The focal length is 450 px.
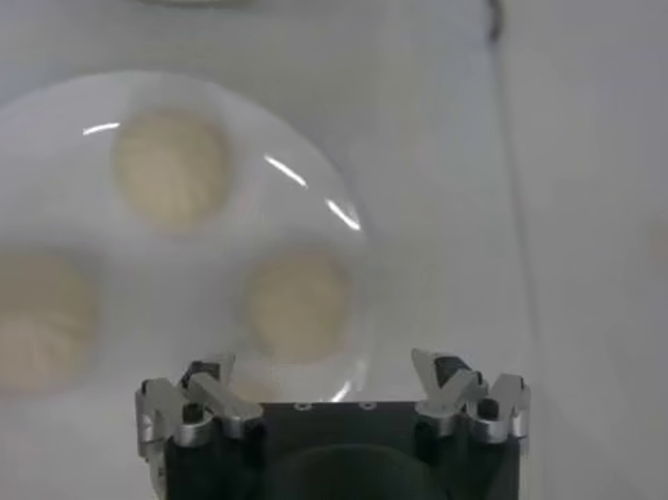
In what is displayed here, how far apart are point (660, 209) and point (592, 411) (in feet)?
0.65

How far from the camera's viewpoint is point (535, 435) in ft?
1.62

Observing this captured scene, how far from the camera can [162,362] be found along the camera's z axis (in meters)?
0.31

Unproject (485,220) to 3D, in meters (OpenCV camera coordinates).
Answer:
(0.164, -0.032, 0.503)

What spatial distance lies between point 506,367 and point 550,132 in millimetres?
246

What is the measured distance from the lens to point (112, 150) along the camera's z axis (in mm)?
313

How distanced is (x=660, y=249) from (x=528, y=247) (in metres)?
0.12

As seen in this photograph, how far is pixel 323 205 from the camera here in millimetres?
395

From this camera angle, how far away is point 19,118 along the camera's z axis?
279 mm

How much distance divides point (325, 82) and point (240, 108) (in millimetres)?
104

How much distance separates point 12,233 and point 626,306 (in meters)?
0.50

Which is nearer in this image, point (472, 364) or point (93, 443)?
point (93, 443)

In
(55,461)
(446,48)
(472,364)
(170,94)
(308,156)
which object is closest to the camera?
(55,461)

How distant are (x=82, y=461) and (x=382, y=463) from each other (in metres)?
0.24

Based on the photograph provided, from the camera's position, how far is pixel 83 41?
328 millimetres

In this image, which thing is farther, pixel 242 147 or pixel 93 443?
pixel 242 147

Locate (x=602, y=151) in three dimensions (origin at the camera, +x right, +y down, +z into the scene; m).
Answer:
(0.244, -0.090, 0.426)

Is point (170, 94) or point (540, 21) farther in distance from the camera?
point (540, 21)

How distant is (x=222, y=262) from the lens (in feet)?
1.14

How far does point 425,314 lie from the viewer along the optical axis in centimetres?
44.3

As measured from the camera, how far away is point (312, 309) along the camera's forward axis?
373 millimetres

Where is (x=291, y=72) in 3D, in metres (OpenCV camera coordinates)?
(-0.040, -0.163, 0.413)

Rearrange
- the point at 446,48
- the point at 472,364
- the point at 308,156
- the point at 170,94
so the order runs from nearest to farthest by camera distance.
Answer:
the point at 170,94 < the point at 308,156 < the point at 472,364 < the point at 446,48
